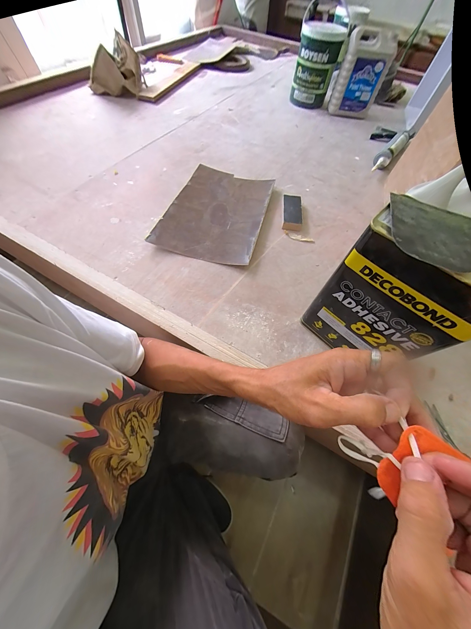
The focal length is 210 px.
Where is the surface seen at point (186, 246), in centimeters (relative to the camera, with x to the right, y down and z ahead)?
(-12.2, -16.9, 52.0)

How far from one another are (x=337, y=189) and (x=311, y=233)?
282 millimetres

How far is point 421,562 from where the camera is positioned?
10.6cm

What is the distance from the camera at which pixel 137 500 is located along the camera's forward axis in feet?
1.079

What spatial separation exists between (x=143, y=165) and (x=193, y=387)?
76.5 centimetres

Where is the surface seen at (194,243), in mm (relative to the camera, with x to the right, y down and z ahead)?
(-103, -179, 526)

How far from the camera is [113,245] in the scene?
0.509m

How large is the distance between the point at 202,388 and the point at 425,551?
0.218 meters

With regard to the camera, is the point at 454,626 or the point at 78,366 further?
the point at 78,366

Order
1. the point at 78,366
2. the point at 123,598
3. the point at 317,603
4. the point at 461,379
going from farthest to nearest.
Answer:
the point at 317,603
the point at 461,379
the point at 123,598
the point at 78,366

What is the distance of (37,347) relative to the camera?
16.8 cm

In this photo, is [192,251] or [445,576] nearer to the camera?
[445,576]

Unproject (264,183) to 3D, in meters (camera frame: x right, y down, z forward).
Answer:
(0.092, -0.408, 0.657)

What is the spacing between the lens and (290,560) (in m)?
0.540

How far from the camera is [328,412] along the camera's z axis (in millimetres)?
155

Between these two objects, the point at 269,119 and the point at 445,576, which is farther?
the point at 269,119

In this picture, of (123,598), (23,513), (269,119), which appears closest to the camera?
(23,513)

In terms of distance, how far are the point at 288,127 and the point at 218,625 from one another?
1400mm

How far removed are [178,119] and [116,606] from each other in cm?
135.8

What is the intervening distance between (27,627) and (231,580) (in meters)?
0.236

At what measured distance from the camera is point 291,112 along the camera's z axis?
105.3 cm

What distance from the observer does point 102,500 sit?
223 millimetres

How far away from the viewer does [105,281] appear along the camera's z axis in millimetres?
413
